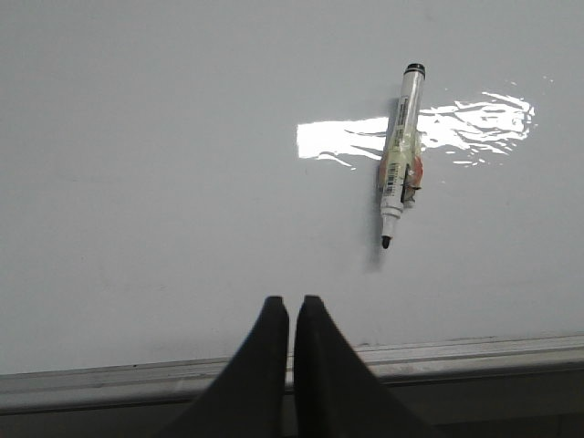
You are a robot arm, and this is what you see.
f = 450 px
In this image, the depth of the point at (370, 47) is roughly 36.0 cm.
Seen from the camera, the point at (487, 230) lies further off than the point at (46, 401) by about 4.7 cm.
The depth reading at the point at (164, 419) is 27.2 cm.
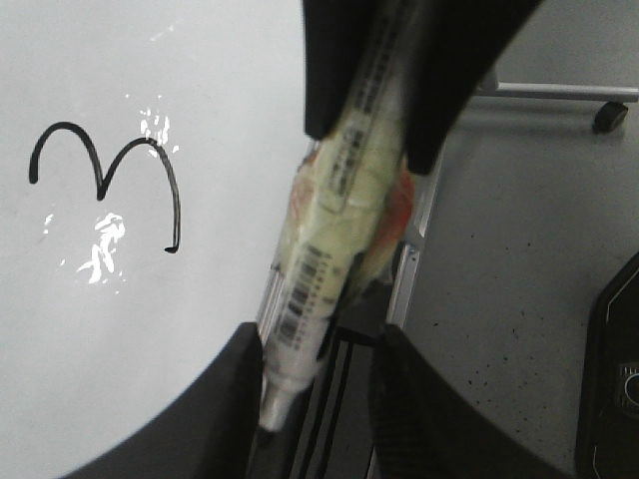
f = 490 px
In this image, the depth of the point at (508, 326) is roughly 102.2 cm.
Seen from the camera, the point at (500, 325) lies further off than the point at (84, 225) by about 79.0 cm.
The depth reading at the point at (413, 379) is 8.7 cm.
